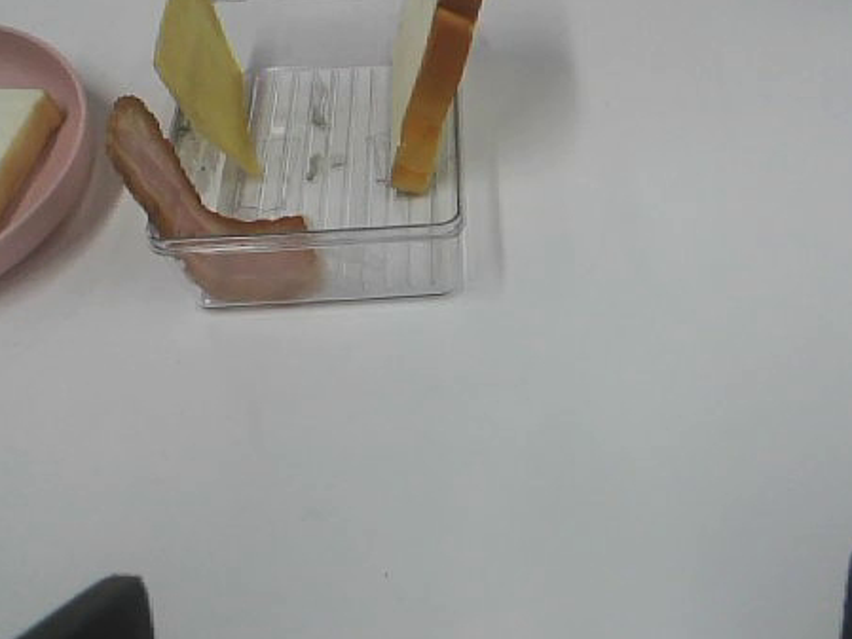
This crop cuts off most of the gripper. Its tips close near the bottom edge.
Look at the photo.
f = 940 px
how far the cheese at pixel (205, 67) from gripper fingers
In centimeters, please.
41.7 centimeters.

